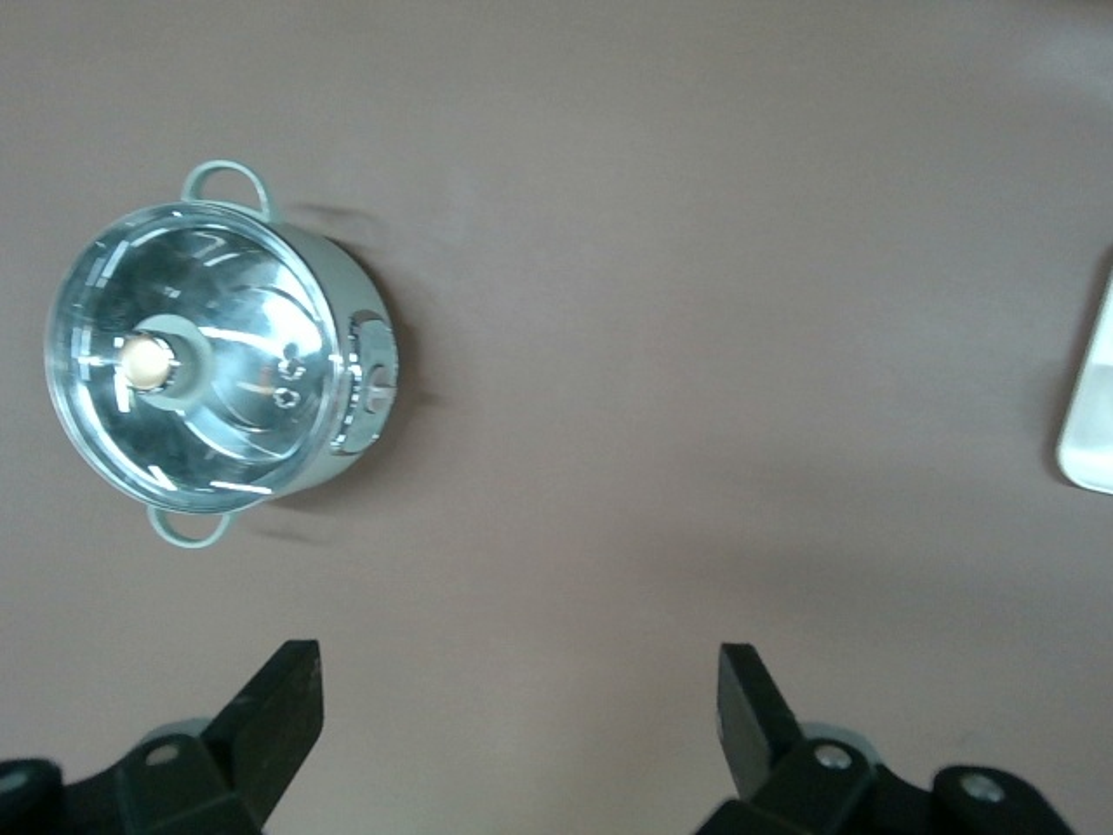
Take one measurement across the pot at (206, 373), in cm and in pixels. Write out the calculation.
Real size ~ 26.1 cm
Edges: (97, 238), (334, 475)
Size in pixels = sqrt((334 - 97)**2 + (475 - 238)**2) = 335 px
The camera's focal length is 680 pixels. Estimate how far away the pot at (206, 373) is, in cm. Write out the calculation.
Distance from the camera = focal length * real size / size in pixels = 680 * 26.1 / 335 = 53.0 cm
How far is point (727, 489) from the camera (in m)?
0.625
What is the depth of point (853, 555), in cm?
61.9
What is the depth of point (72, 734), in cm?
72.4
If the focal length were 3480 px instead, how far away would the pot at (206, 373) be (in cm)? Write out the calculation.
Distance from the camera = focal length * real size / size in pixels = 3480 * 26.1 / 335 = 271.1 cm
